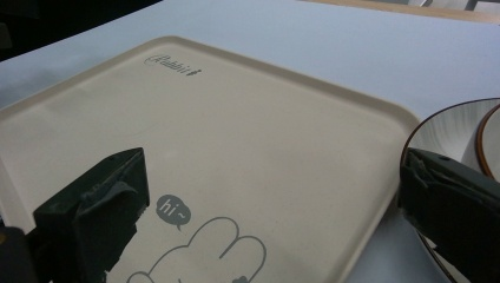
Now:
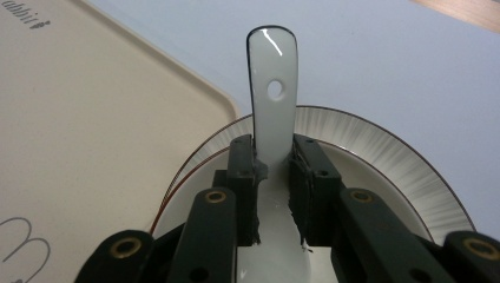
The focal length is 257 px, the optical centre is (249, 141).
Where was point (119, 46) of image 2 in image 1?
[267, 80]
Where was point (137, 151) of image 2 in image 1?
[319, 156]
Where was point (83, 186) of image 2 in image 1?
[277, 188]
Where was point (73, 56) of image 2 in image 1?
[228, 89]
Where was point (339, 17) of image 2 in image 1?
[460, 45]
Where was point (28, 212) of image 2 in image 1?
[231, 213]
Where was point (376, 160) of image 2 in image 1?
out of view
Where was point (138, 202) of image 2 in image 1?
[341, 200]
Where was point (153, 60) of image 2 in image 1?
[303, 87]
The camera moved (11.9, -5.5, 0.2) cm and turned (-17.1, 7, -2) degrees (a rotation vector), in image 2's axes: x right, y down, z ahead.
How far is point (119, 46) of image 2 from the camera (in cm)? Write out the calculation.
Same point in image 1: (267, 80)
Lens distortion: small
Corrected for the turn = (267, 80) rotated by (17.1, -7, 2) degrees = (239, -10)
Disparity in x = 239 - 119 = 120 px
Pixels from centre = 239 - 249 = -10 px
Depth = (focal length * move right - pixels from centre * move ahead) / disparity = (257 * 11.9 - (-10) * 0.2) / 120 = (3058.3 - (-2)) / 120 = 3060.3 / 120 = 25.5 cm
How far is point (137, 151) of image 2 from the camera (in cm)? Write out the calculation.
Same point in image 1: (319, 156)
Lens distortion: small
Corrected for the turn = (319, 156) rotated by (17.1, -7, 2) degrees = (288, 81)
Disparity in x = 288 - 137 = 151 px
Pixels from centre = 288 - 249 = 39 px
Depth = (focal length * move right - pixels from centre * move ahead) / disparity = (257 * 11.9 - 39 * 0.2) / 151 = (3058.3 - 7.8) / 151 = 3050.5 / 151 = 20.2 cm
